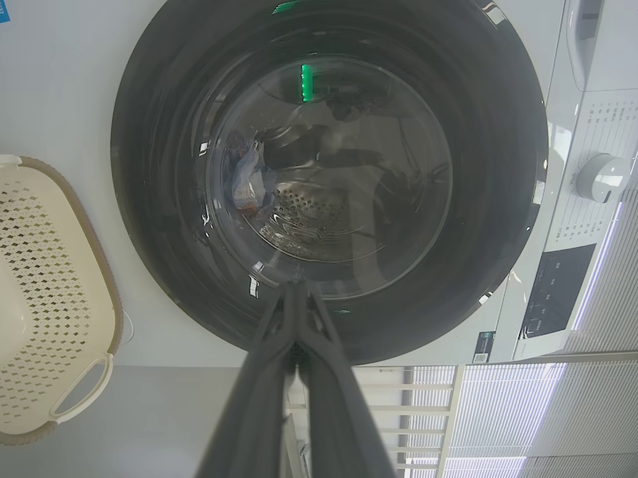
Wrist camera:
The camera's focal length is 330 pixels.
Q: So how far away from us is the spot at <99, 216> in this picture in cm? No need to be exact. Just the number.
A: 43
Q: If I'm looking through this camera, how far away is the shut door at <159, 165> in cm? No need to be exact. Just the number.
A: 37
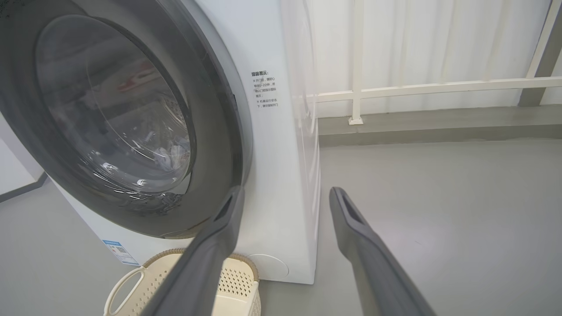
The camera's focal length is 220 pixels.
Q: So how far away from us is the white railing at <417, 87> in this picture in cm? No need to be exact. Just the number.
A: 107
Q: If I'm looking through this camera, how far away is the spot at <87, 253> in cm? No need to be exact. Just the number.
A: 76
